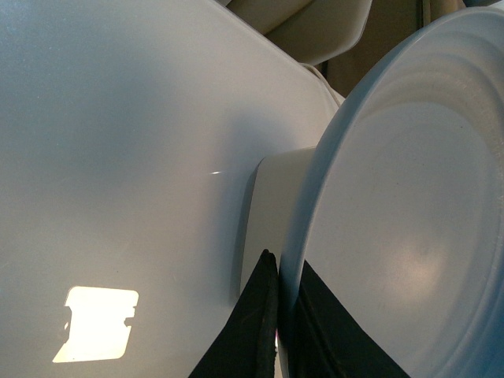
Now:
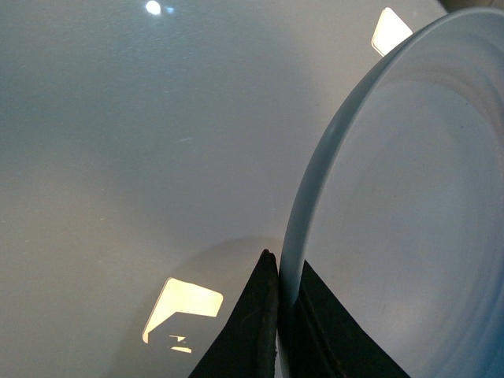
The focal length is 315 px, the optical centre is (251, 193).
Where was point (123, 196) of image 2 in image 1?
out of view
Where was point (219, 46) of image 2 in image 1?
out of view
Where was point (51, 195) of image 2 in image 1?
out of view
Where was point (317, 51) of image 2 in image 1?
out of view
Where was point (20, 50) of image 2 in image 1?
out of view
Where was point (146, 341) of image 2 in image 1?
out of view
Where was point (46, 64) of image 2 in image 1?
out of view
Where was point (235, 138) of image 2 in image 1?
out of view
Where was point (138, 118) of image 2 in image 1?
out of view
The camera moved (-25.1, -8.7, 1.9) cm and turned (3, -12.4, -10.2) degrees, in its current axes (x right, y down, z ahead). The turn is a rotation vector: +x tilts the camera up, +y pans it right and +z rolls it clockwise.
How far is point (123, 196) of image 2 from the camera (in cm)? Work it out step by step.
Match in image 1: out of view, so can't triangulate
Depth ≈ 22.4 cm
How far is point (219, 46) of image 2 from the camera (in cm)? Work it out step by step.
Match in image 1: out of view, so can't triangulate
Depth ≈ 26.8 cm
